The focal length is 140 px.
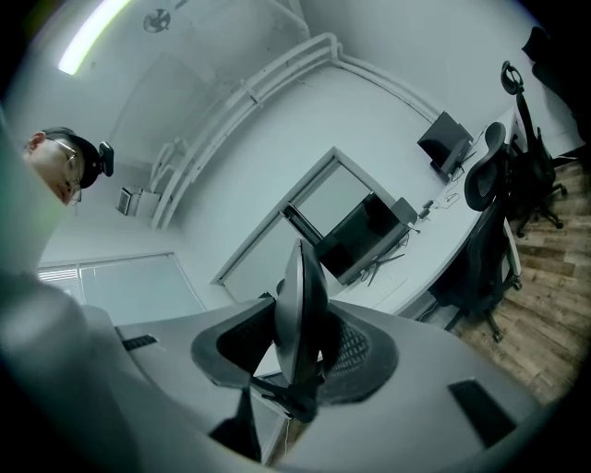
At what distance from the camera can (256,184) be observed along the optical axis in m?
1.388

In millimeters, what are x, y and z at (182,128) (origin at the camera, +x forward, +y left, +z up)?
(1133, 1338, 1231)

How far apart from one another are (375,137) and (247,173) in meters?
1.356

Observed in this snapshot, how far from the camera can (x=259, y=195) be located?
1375 mm

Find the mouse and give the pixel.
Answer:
[297, 283]

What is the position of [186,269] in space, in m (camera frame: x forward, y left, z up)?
(1.472, 1.392, -0.454)

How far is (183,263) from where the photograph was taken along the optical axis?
1490mm

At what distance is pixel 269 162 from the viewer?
1347 millimetres

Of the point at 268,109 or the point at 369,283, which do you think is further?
the point at 268,109

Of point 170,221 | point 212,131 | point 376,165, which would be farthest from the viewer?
point 170,221

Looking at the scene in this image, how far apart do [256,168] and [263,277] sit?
3.971 ft

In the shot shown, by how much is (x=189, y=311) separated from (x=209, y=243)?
2.730 ft

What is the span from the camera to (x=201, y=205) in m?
1.629

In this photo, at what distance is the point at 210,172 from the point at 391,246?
7.182 ft

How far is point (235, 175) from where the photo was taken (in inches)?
57.73

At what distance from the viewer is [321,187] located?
4.561 feet

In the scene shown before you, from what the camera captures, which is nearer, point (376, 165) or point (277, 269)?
point (376, 165)

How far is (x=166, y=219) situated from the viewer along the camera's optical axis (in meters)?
1.475
